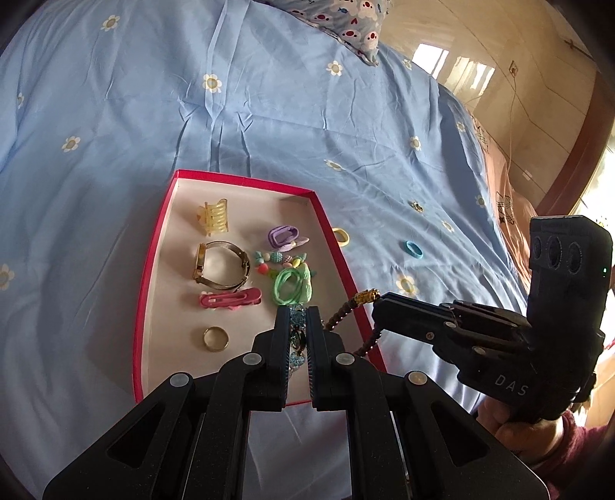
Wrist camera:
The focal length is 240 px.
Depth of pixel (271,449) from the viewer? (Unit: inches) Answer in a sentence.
From the viewpoint of this photo, pixel (271,449) is 5.4 inches away.
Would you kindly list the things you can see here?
I can see a red-rimmed tray holding hair clips, a watch-like gold band, rings and hair ties, plus a few small items on the sheet, a patterned pillow and a black gripper.
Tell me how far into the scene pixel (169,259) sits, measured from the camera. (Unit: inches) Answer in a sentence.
Pixel (169,259) lies at roughly 8.8 inches from the camera.
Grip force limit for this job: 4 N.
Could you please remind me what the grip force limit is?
The grip force limit for this job is 4 N.
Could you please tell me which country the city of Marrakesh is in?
Morocco
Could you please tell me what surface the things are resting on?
A bed with a blue floral sheet
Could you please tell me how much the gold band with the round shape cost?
I'm sorry, but I can't tell its price from a photo.
